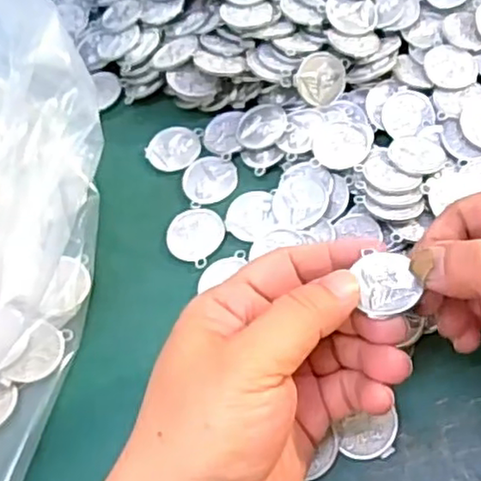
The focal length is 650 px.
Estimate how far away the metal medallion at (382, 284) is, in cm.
24.6
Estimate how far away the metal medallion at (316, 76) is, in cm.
35.9
